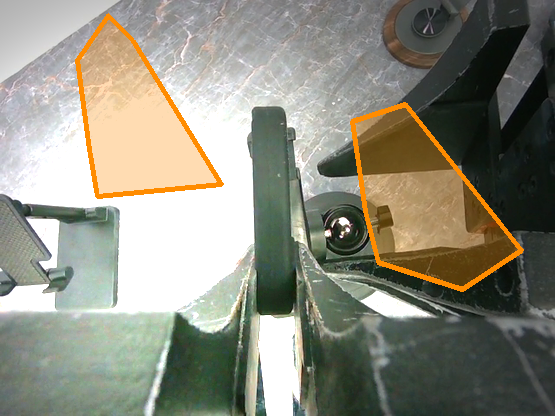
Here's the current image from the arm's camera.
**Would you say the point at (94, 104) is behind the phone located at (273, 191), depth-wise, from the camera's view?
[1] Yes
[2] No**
1

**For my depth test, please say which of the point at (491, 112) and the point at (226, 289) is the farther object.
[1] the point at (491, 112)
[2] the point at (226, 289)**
1

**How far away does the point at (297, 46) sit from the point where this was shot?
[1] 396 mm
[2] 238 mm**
1

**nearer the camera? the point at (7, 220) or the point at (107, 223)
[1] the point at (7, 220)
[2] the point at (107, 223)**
1

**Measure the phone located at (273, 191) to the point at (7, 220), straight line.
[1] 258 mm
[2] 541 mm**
1

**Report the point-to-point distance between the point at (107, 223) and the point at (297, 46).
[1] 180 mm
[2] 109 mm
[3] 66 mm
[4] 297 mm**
4

